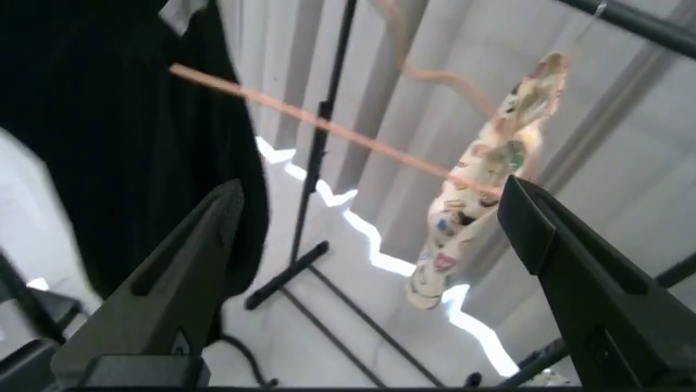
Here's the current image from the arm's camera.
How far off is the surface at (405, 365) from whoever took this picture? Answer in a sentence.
It's roughly 119.7 centimetres from the lens.
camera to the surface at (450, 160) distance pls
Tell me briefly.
Close to 116.5 centimetres.
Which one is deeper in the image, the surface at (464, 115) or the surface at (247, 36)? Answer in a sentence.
The surface at (247, 36) is the farther one.
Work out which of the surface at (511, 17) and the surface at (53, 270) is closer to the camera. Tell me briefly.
Looks like the surface at (511, 17).
